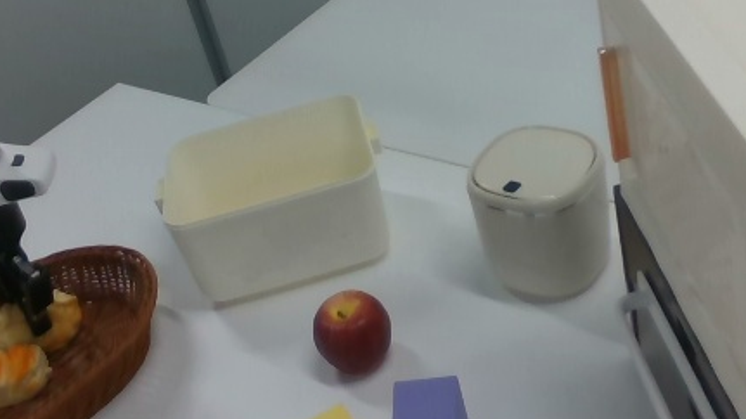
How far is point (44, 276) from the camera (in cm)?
111.3
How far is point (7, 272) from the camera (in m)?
1.122
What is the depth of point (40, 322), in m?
1.163
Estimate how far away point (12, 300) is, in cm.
119.5
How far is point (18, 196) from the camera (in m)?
1.069
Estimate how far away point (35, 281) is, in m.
1.107
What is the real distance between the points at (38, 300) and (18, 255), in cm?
5.7
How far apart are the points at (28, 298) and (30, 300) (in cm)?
0.3
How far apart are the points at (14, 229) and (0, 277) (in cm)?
6.0
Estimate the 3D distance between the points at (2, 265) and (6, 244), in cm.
3.2
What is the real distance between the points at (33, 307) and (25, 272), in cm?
4.3
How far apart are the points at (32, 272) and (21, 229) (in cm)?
4.9
